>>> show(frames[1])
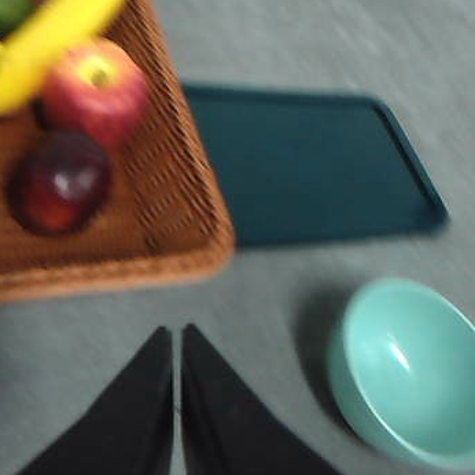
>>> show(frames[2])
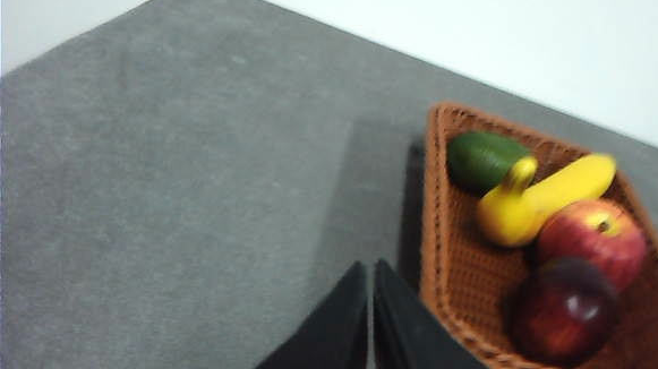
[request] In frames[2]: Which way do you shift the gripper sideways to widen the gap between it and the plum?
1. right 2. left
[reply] 2
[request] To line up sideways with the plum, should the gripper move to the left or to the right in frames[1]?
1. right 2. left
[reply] 2
